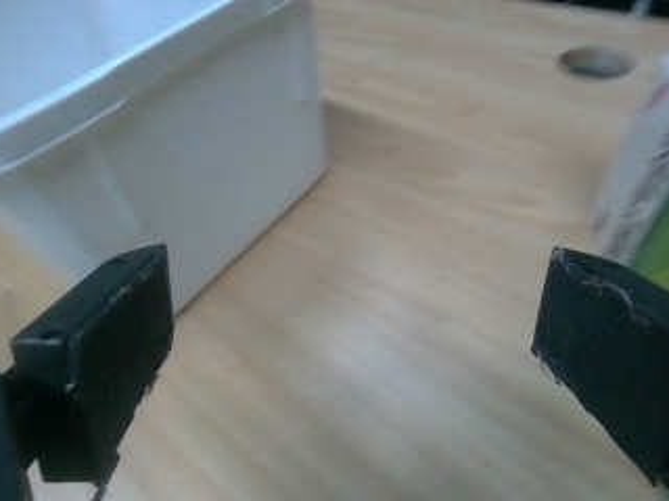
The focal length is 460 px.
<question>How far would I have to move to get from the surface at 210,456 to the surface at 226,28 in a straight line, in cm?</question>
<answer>Roughly 17.0 centimetres.</answer>
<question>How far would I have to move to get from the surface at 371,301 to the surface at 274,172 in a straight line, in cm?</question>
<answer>Roughly 8.4 centimetres.</answer>
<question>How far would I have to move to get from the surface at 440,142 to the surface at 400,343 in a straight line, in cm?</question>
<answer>Roughly 15.2 centimetres.</answer>
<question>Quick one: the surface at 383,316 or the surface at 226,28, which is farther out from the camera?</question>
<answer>The surface at 383,316.</answer>
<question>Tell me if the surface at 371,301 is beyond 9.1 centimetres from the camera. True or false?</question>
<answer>True.</answer>
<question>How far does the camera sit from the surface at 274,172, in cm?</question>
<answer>Roughly 23.9 centimetres.</answer>
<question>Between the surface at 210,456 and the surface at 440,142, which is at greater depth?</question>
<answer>The surface at 440,142.</answer>
